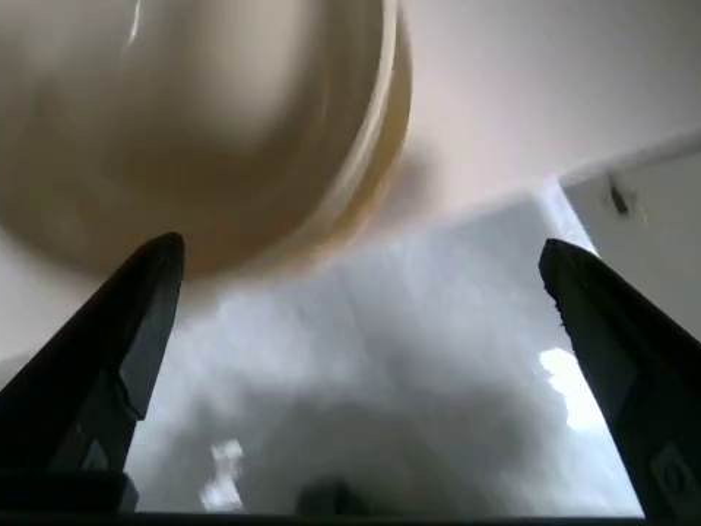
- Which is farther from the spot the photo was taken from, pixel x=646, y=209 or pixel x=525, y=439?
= pixel x=525, y=439
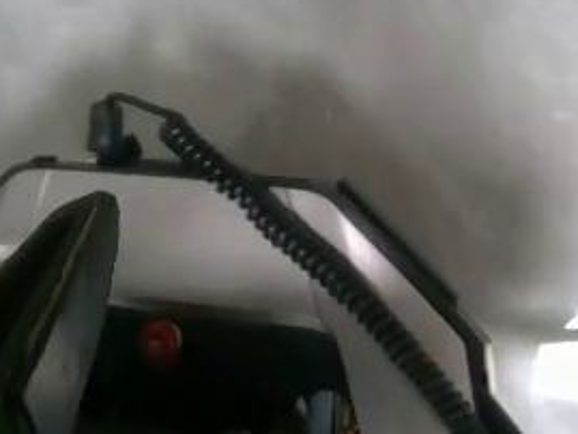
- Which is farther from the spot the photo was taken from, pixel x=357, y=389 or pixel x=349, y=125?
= pixel x=349, y=125
